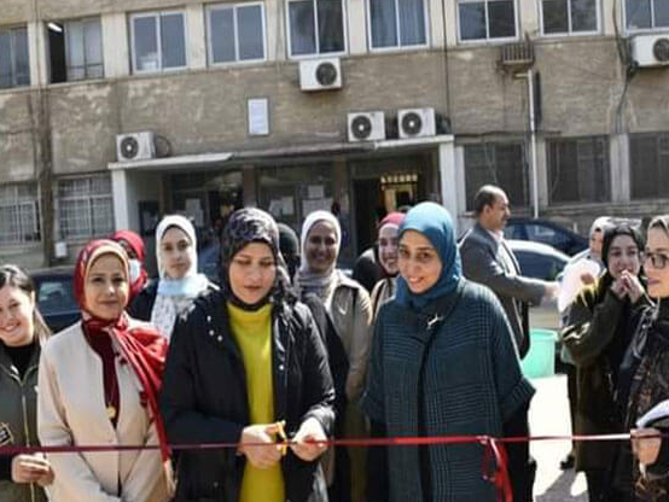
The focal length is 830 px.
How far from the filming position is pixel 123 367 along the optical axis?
3.17m

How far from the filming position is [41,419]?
3.13 meters

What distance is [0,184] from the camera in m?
20.9

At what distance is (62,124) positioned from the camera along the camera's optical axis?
20309 millimetres

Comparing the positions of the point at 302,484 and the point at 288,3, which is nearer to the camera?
the point at 302,484

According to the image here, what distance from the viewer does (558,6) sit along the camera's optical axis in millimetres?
19041

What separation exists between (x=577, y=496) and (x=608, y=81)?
49.2 feet

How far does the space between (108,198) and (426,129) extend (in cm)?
802

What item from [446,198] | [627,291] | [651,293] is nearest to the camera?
[651,293]

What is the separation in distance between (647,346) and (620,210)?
56.1 ft

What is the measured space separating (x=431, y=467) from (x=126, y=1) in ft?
61.7

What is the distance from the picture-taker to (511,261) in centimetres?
613

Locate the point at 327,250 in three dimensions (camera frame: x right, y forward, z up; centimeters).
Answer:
(-4, 454, 0)

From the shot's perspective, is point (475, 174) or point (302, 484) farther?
point (475, 174)

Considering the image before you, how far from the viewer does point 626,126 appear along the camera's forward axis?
18944 mm

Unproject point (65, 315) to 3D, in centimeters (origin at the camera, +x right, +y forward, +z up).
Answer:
(-329, 1016, -79)

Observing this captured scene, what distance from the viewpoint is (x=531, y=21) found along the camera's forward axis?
18936 mm

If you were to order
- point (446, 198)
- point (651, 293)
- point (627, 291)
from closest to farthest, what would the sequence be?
point (651, 293) < point (627, 291) < point (446, 198)

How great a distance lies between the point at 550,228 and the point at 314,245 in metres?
11.6

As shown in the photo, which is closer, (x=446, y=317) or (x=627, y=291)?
(x=446, y=317)

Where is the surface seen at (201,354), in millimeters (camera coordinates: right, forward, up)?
(-476, 2948, -368)

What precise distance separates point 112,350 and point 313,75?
16279 mm

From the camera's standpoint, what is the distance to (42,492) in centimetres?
345
